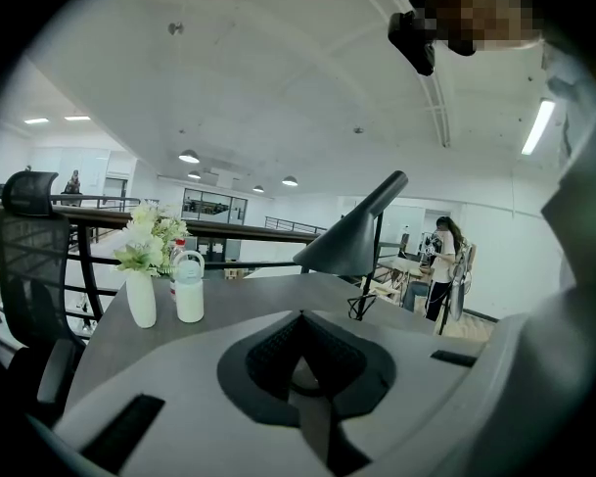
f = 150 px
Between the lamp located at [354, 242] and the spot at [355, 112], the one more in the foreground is the lamp located at [354, 242].
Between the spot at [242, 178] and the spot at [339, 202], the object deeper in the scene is the spot at [242, 178].
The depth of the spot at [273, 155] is 527 cm.
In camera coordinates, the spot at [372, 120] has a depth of 264 cm.
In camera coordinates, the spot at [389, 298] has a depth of 121 cm.
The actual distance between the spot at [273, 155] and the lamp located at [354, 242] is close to 608 cm.
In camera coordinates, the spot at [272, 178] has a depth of 670 cm.
